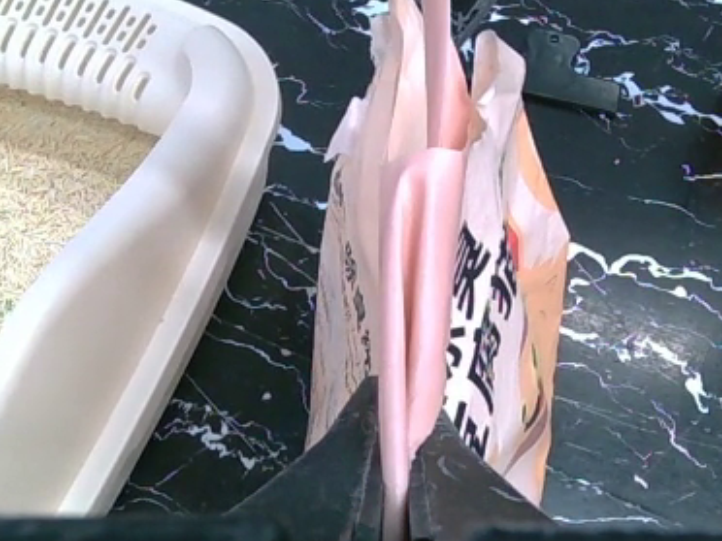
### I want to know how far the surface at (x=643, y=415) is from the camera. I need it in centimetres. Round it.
40

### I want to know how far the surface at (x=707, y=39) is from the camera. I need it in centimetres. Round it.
51

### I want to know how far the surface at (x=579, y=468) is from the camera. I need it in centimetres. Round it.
38

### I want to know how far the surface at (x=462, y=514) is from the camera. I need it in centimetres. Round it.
8

